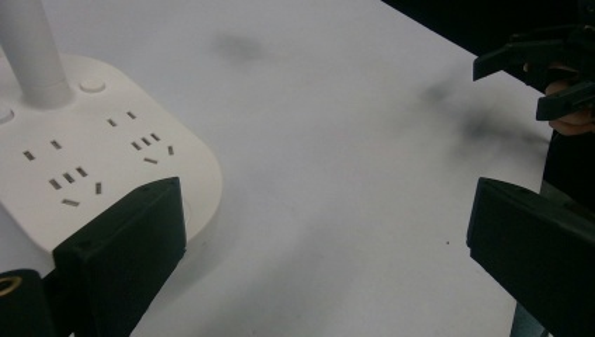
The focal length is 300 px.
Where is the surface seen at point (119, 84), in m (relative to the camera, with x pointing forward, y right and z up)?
(0.207, -0.121, 0.057)

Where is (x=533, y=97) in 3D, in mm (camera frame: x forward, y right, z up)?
(494, 390, 115)

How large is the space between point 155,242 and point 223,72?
257mm

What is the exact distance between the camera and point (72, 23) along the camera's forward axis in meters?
0.283

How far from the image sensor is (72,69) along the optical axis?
20.4cm

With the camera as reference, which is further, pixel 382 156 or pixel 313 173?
pixel 382 156

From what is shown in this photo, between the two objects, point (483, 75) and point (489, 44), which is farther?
point (489, 44)

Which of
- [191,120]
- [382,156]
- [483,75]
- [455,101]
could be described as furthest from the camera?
[455,101]

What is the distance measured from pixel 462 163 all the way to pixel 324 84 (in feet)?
0.552

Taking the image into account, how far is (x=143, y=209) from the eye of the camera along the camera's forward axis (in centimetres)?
7.0

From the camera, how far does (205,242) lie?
17.2 centimetres

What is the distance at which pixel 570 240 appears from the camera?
0.062 meters

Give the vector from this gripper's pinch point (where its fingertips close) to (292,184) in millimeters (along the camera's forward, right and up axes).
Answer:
(121, -13, -6)

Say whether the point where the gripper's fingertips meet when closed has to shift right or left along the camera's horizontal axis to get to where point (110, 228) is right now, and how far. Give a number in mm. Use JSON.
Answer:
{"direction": "left", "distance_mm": 49}

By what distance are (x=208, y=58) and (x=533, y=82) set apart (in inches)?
13.66

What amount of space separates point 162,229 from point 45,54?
148 mm

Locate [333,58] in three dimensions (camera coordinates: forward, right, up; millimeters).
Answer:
(383, 47, 138)

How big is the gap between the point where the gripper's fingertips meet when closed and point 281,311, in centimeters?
9.8

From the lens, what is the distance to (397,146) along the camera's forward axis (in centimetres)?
30.2

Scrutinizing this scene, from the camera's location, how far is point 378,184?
0.855 feet

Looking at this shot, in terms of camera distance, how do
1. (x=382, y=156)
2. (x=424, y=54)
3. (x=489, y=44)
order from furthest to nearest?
(x=489, y=44) → (x=424, y=54) → (x=382, y=156)

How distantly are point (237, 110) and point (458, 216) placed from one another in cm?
21.5

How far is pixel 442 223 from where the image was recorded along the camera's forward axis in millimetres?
252

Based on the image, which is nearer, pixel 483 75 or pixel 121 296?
pixel 121 296

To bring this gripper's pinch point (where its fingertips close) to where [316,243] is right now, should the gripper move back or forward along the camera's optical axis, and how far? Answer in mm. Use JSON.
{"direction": "forward", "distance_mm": 94}

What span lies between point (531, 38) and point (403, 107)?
142mm

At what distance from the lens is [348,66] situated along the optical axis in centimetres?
38.1
